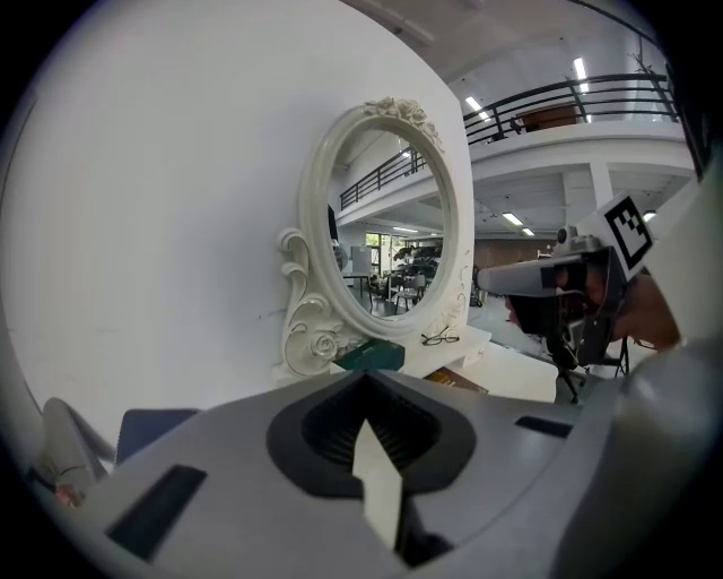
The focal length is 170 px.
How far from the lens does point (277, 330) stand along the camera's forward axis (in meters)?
0.342

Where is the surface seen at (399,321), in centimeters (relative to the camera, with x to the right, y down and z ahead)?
(11.0, 9.8, 48.9)

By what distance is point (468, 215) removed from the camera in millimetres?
606

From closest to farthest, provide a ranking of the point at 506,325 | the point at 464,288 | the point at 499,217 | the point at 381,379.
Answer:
1. the point at 381,379
2. the point at 464,288
3. the point at 506,325
4. the point at 499,217

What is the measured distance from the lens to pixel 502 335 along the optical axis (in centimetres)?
274.6

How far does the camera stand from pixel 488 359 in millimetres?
539

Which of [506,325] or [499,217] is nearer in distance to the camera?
[506,325]

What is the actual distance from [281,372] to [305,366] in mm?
59

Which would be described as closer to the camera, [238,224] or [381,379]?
[381,379]

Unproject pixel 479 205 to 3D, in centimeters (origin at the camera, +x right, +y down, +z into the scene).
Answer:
(286.9, -203.0, 343.9)

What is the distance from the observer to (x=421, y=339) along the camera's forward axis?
1.759ft

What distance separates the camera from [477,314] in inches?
155.57

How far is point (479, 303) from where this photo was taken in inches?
191.84

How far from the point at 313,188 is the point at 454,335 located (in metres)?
0.637

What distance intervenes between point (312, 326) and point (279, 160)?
354mm

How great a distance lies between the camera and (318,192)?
302 mm

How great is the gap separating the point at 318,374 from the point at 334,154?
1.614 ft

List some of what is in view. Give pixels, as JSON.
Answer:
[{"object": "mirror", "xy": [395, 244]}]
